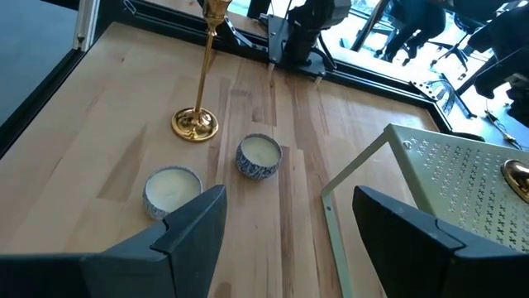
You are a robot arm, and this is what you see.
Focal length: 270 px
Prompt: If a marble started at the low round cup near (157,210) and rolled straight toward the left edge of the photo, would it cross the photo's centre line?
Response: no

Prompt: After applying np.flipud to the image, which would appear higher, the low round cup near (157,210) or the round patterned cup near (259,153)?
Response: the low round cup

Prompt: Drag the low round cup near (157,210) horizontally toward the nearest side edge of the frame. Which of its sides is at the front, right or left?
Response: left

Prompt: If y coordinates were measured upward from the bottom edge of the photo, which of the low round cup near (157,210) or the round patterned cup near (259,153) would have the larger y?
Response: the round patterned cup

